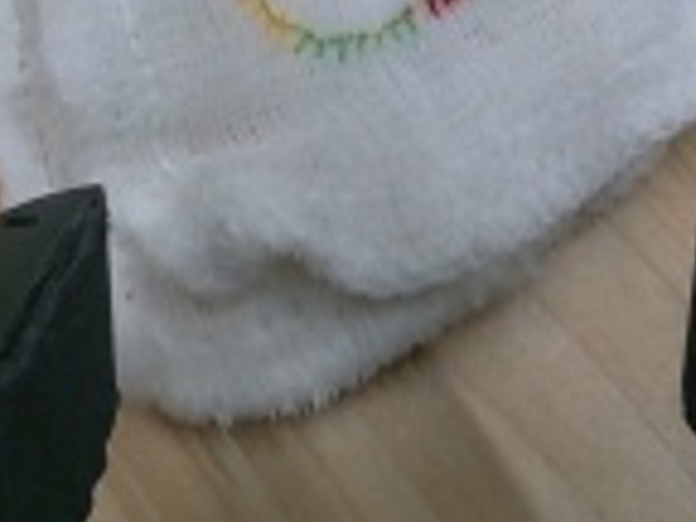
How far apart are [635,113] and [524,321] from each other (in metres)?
0.03

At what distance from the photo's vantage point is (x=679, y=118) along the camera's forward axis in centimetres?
14.0

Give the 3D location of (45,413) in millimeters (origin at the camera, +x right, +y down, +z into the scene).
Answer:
(-22, 11, 76)

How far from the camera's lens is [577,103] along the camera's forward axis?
0.14 metres

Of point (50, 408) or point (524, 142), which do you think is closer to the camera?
point (50, 408)

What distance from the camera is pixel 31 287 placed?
7.7cm

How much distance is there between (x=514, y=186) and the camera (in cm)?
13.1

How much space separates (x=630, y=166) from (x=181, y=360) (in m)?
0.06

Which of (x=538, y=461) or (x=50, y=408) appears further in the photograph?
(x=538, y=461)

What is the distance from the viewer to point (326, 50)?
5.17 inches

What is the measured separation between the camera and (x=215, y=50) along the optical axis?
0.13m

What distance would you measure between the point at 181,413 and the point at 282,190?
2.9 centimetres

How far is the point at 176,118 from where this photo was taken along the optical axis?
0.423ft

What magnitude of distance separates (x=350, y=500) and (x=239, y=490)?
13 millimetres

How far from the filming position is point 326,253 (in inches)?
4.92

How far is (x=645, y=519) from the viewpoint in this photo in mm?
132

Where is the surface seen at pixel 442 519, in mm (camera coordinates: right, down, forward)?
(11, 31, 128)

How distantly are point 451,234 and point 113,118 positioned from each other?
0.04m

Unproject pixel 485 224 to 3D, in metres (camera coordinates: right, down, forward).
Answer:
(0.017, -0.005, 0.129)

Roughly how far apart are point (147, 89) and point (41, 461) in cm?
6.4
